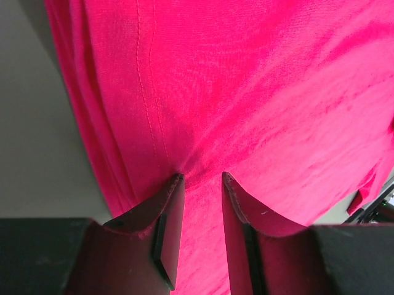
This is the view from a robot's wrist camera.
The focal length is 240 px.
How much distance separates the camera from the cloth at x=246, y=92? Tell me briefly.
The estimated depth of the cloth at x=246, y=92 from the camera is 14.8 cm.
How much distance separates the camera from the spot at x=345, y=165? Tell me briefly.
The estimated depth of the spot at x=345, y=165 from the camera is 33.5 cm.
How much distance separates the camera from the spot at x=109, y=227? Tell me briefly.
The estimated depth of the spot at x=109, y=227 from the camera is 6.9 cm.
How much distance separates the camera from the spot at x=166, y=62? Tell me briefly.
The estimated depth of the spot at x=166, y=62 from the camera is 10.9 cm.
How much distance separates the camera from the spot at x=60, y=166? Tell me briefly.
The estimated depth of the spot at x=60, y=166 from the camera is 10.5 cm.
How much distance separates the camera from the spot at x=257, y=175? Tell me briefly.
The estimated depth of the spot at x=257, y=175 from the camera is 20.4 cm.
